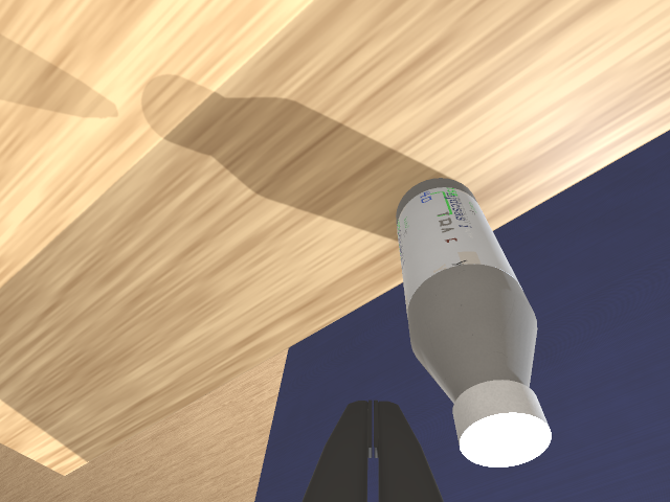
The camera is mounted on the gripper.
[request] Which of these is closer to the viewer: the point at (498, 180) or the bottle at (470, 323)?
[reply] The bottle at (470, 323) is in front.
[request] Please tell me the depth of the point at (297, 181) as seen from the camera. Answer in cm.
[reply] It's about 26.8cm away.
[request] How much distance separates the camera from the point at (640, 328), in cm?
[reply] Depth: 44.2cm.
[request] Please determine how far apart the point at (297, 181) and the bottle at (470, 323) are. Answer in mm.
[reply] 153mm or so.
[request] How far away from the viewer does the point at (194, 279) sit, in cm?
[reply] Approximately 31.6cm.
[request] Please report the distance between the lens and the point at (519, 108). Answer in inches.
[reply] Its depth is about 9.2in.
